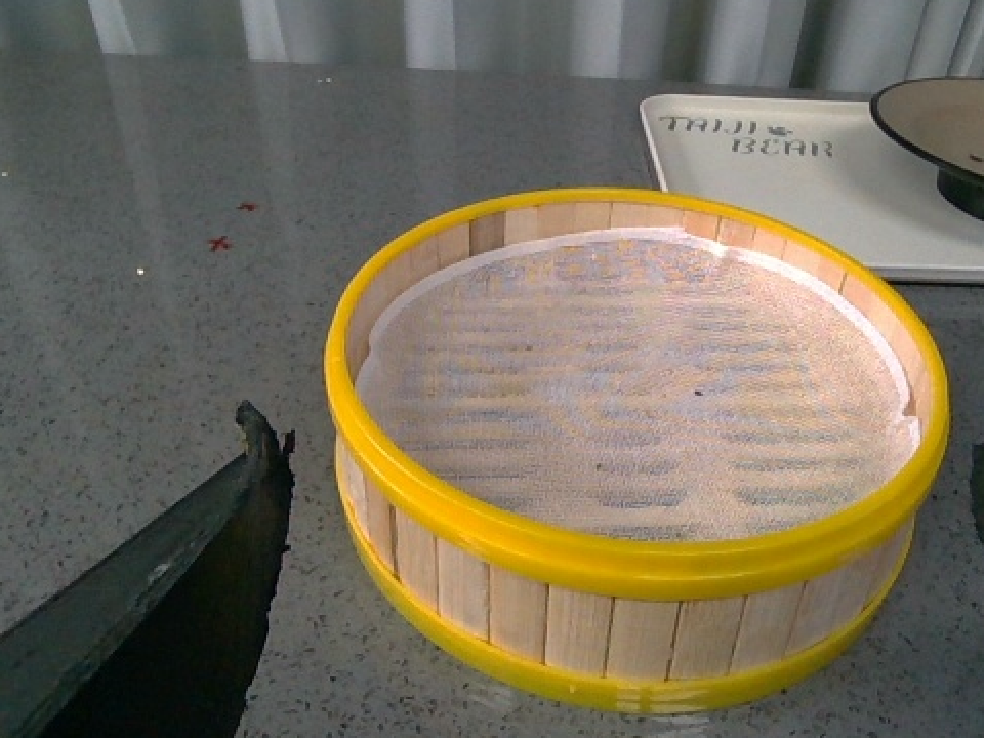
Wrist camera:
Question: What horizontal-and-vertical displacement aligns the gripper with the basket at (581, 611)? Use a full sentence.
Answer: The alignment correction needed for the basket in the end effector's frame is 0.0 in left and 4.4 in down.

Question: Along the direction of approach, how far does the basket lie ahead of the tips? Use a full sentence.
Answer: Along the tool axis, the basket sits beyond the tool tip by 2.7 in.

